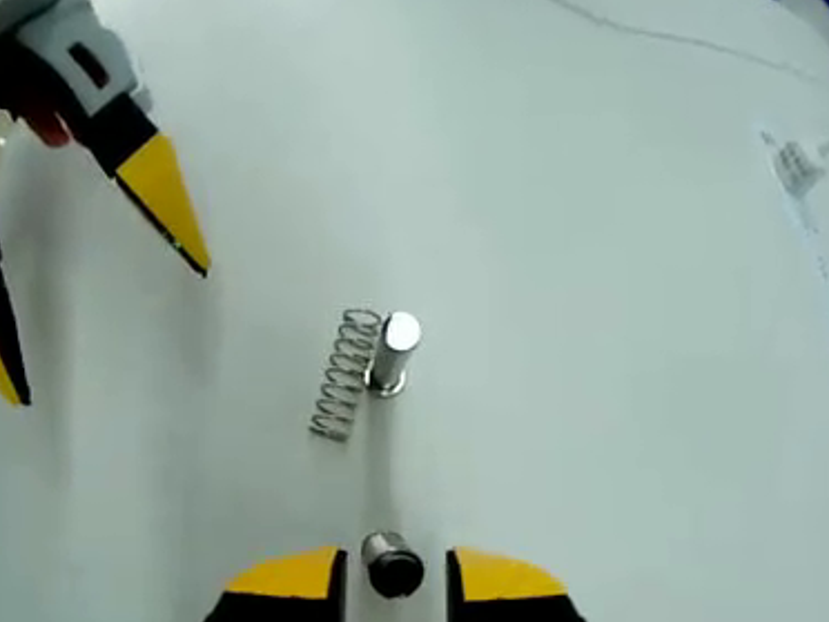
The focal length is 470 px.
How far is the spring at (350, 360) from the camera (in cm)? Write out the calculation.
Physical span ≈ 5.5 cm
Endpoints: (328, 436), (365, 310)
Span in pixels = √((365 - 328)² + (436 - 310)²) = 131 px
Distance from the camera = focal length × physical span / span in pixels = 470 × 5.5 / 131 = 19.7 cm
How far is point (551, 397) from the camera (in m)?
0.197
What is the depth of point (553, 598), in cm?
7.3
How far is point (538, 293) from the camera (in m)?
0.213
